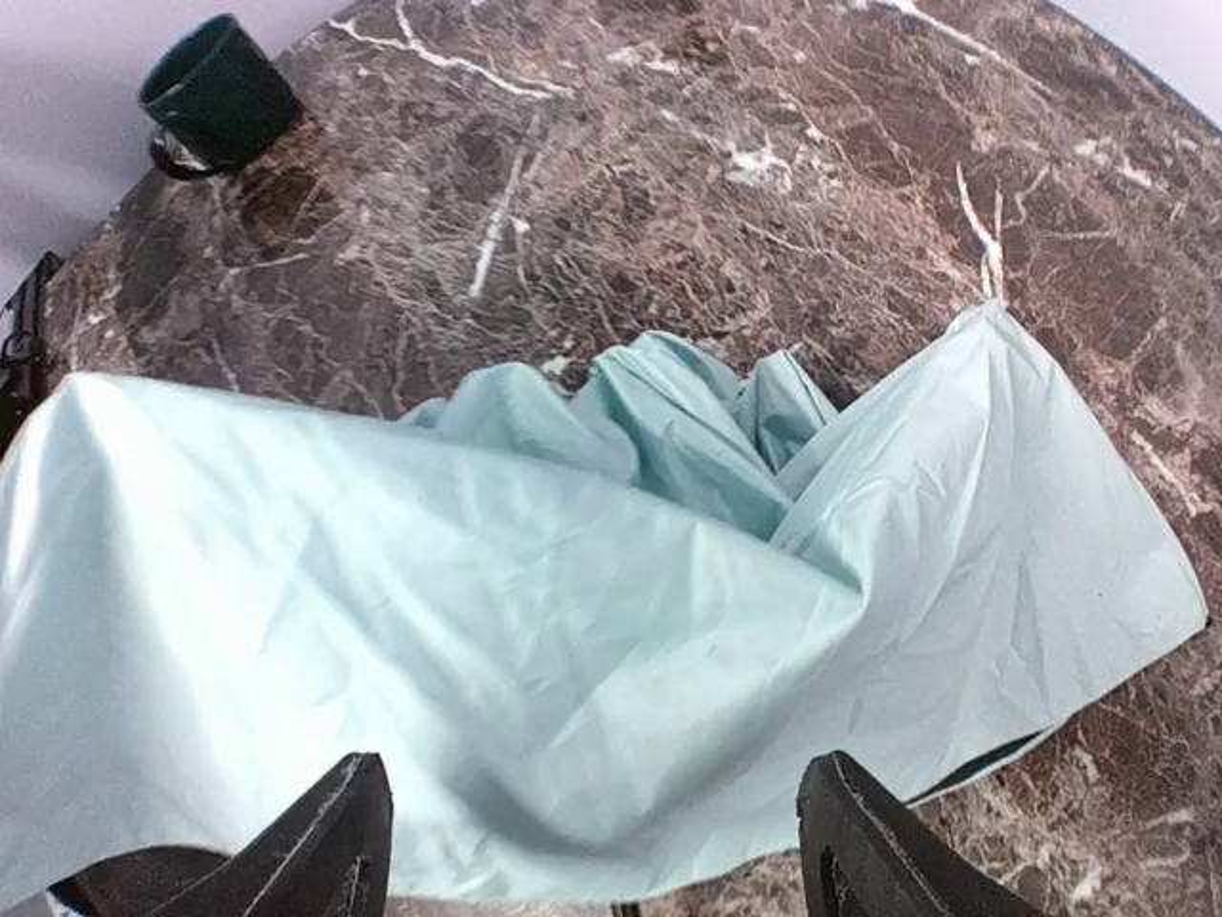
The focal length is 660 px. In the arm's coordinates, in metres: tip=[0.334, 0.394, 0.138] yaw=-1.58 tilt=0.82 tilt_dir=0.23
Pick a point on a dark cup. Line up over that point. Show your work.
Dark cup: pixel (220, 86)
Spot straight below the gripper: (686, 732)
Gap right in the picture: about -0.259 m
Gap up in the picture: about 0.351 m
Picture right, in the arm's axes = (cos(yaw), sin(yaw)) = (cos(-1.58), sin(-1.58)) = (-0.009, -1.000)
Picture up, in the arm's axes = (-sin(yaw), cos(yaw)) = (1.000, -0.009)
Move = gap right * picture right + gap up * picture up = -0.259 * (-0.009, -1.000) + 0.351 * (1.000, -0.009) = (0.353, 0.256) m
Goal = tip + move = (0.334, 0.394) + (0.353, 0.256) = (0.687, 0.650) m
Distance to move = sqrt(0.353^2 + 0.256^2) = 0.436 m
Lined up already (within 0.02 m)? 0.436 >= 0.02, so no
